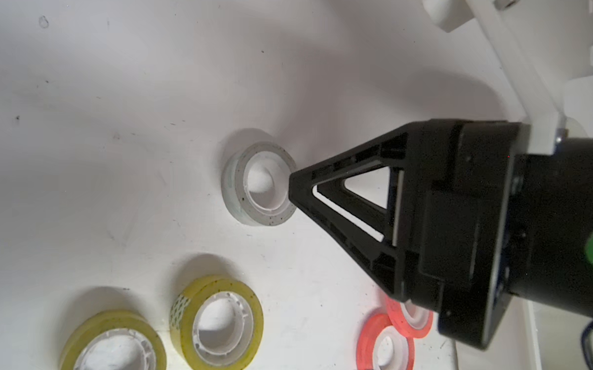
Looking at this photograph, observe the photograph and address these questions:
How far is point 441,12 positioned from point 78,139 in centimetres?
16.1

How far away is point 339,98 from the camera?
0.856 feet

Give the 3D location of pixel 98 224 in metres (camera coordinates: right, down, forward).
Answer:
(-0.098, 0.018, 0.150)

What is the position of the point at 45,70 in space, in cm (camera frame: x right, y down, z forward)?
(-12.0, -5.2, 14.3)

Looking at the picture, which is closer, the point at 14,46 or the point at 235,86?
the point at 14,46

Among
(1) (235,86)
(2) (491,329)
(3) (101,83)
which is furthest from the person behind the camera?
(1) (235,86)

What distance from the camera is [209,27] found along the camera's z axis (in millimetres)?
200

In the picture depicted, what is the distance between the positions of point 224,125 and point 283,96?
0.164 feet

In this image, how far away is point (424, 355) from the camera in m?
0.288

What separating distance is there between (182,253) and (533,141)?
0.156m

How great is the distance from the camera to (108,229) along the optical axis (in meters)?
0.153

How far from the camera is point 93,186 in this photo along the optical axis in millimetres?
151

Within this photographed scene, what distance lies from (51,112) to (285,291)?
0.530ft

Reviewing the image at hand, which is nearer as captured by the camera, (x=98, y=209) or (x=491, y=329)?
(x=491, y=329)

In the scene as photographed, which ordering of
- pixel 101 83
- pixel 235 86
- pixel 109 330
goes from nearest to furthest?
pixel 109 330 → pixel 101 83 → pixel 235 86

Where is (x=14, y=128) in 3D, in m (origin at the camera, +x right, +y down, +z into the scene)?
(-0.128, -0.025, 0.133)

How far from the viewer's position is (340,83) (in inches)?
10.37

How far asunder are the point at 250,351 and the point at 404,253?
0.102 metres

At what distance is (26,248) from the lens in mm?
131

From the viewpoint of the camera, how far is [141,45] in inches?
6.82

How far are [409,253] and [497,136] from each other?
1.67 inches

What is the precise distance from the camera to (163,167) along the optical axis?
0.173 metres

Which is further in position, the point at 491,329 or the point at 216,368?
the point at 216,368
